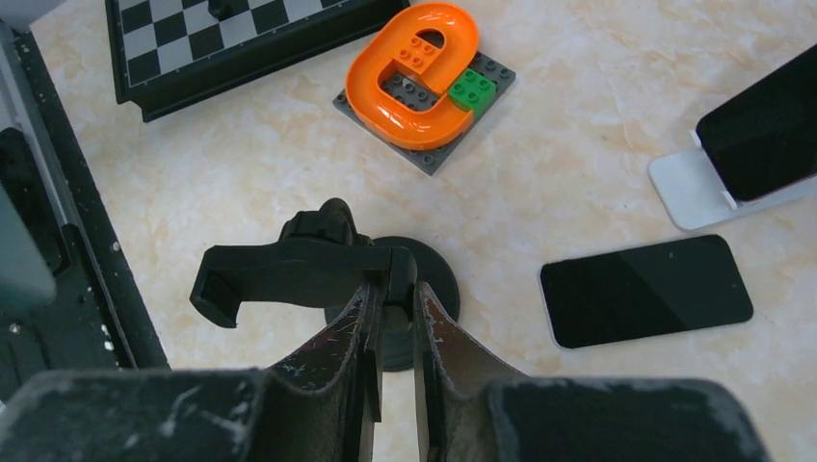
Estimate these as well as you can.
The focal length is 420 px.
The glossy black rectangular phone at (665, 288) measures 6.8 cm across.
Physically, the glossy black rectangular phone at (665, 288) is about 14.6 cm in length.
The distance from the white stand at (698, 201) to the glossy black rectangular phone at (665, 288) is 7.9 cm.
